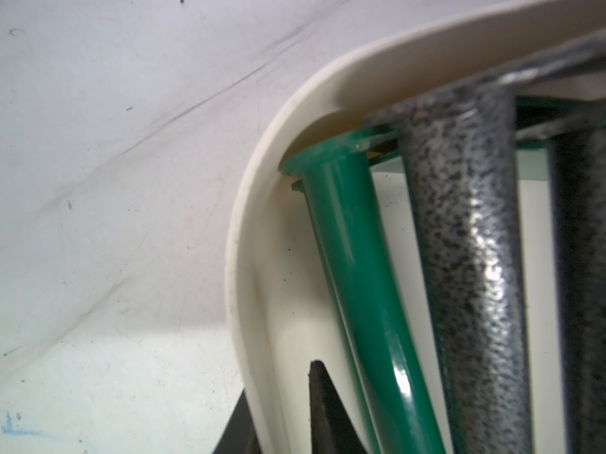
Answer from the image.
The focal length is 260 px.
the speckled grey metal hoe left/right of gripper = right
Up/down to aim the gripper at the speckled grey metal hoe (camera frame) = up
